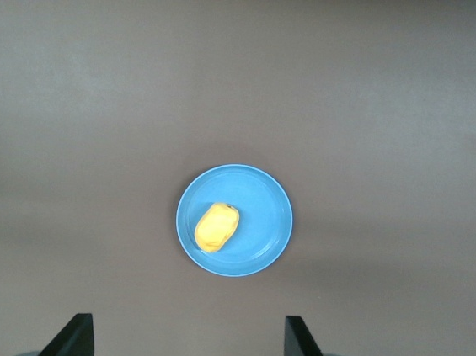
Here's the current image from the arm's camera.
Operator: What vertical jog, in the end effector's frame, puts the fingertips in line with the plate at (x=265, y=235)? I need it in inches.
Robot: down by 1.8
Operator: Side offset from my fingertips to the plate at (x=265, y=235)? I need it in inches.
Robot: right by 4.2
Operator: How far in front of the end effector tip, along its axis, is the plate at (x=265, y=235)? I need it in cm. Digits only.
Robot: 41.2
